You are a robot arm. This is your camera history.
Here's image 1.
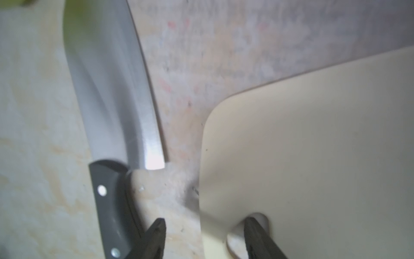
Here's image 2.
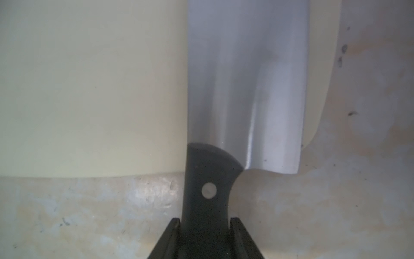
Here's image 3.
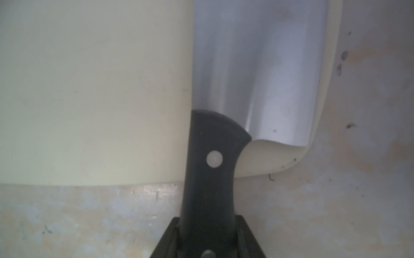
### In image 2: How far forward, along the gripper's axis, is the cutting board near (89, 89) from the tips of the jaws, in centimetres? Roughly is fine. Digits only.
3

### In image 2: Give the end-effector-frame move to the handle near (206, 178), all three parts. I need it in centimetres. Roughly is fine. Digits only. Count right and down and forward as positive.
0, -3, 0

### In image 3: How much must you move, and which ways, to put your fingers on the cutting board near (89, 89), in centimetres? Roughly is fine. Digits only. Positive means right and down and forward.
-7, -7, 3

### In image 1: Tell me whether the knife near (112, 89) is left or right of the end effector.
left

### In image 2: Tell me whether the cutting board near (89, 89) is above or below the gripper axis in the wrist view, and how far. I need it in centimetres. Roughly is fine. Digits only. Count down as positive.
-7

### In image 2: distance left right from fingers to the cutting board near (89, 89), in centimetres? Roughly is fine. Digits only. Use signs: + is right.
-8

